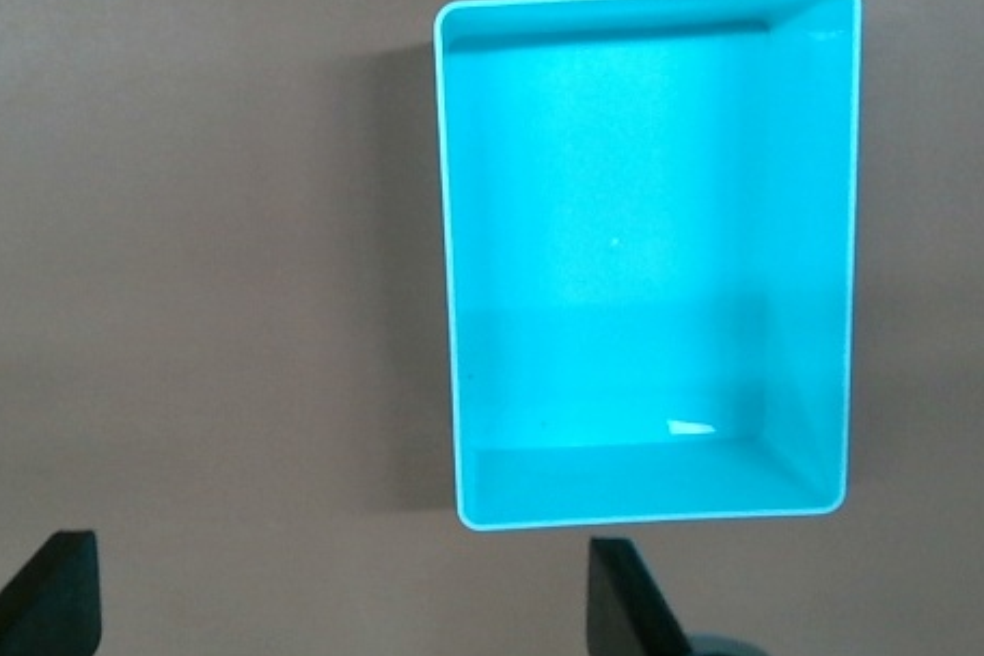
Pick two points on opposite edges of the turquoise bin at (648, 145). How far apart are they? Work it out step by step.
Actual span ≈ 25.3 cm
Edge pixels: (447, 265), (853, 245)
Span in the image = √((853 − 447)² + (265 − 245)²) = 406 px
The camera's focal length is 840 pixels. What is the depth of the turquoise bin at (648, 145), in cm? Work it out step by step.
Distance from the camera = focal length × actual span / span in the image = 840 × 25.3 / 406 = 52.3 cm
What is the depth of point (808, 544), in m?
0.609
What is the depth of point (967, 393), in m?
0.590
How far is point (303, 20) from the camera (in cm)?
56.6
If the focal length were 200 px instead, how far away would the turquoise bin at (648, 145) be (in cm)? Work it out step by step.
Distance from the camera = focal length × actual span / span in the image = 200 × 25.3 / 406 = 12.5 cm
